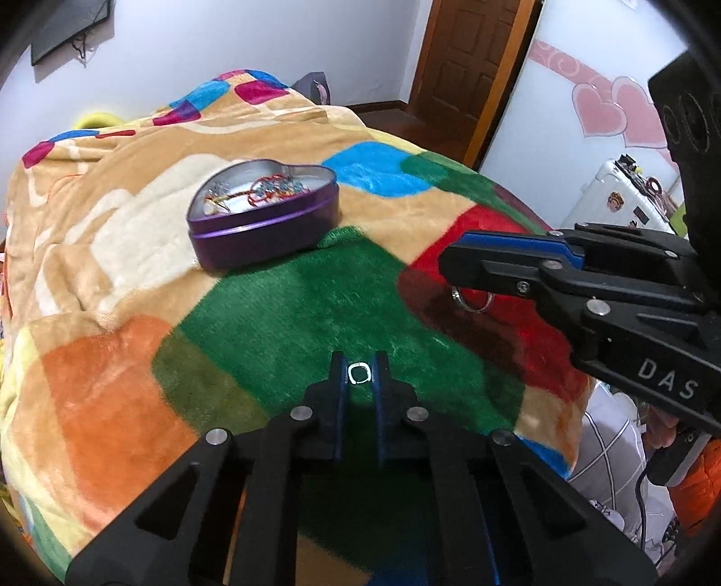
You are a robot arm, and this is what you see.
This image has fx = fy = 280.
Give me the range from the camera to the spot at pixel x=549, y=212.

About 0.910 m

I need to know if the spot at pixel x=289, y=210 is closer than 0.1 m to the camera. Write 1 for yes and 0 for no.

0

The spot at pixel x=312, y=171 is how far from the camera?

About 0.181 m

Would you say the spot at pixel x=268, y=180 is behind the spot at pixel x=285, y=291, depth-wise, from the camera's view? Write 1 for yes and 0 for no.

1

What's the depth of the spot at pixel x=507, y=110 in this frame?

About 0.821 m

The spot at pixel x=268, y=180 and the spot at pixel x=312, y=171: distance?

About 0.033 m

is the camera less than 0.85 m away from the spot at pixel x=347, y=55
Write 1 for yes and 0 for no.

0

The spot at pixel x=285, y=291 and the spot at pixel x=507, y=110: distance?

About 1.168 m

